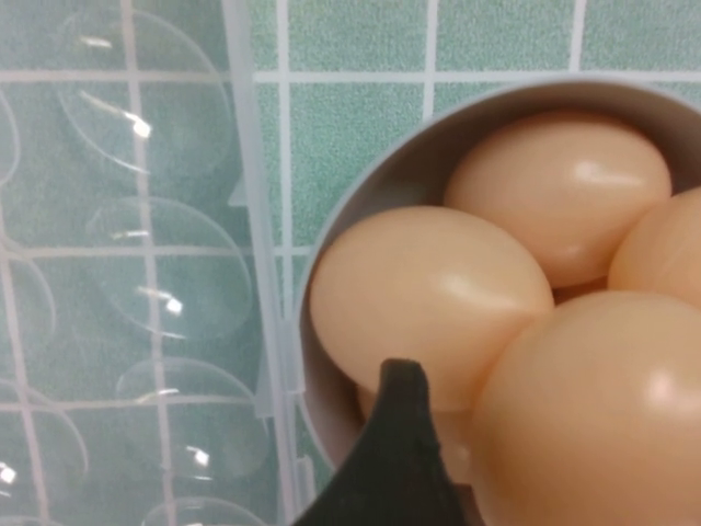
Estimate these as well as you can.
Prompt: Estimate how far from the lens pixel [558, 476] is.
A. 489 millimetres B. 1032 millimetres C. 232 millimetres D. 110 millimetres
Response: D. 110 millimetres

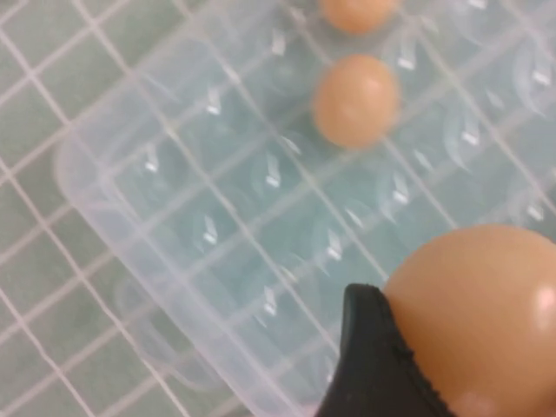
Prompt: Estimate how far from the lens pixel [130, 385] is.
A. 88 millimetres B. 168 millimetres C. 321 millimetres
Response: C. 321 millimetres

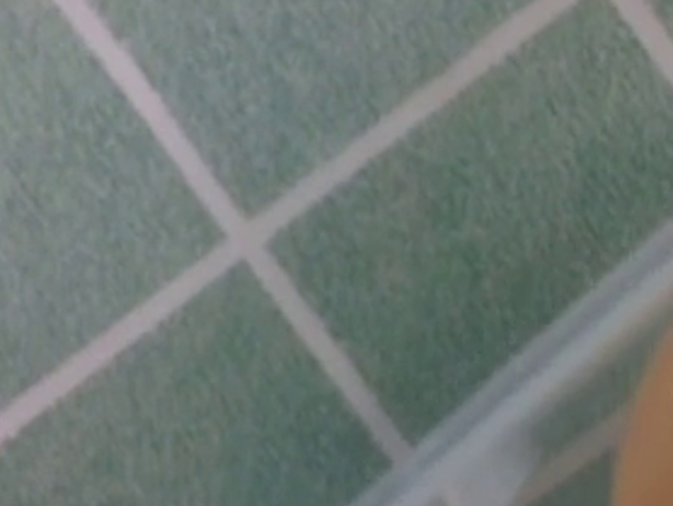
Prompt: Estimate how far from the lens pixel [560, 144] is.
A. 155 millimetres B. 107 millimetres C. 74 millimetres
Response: A. 155 millimetres

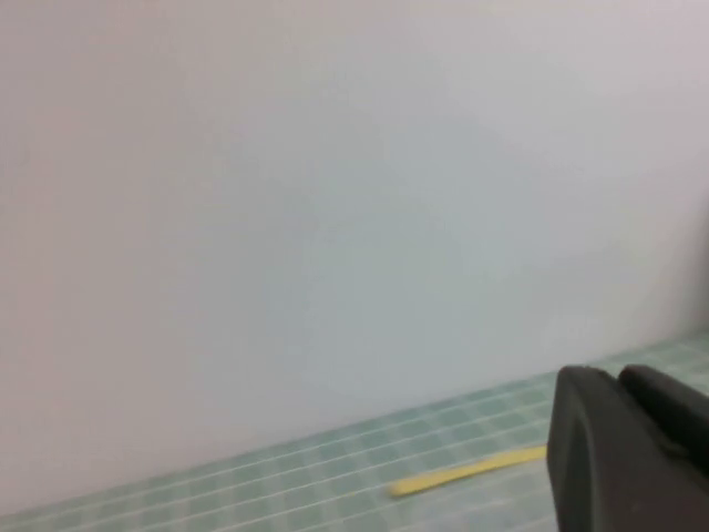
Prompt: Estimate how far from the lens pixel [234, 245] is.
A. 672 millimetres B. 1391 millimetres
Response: A. 672 millimetres

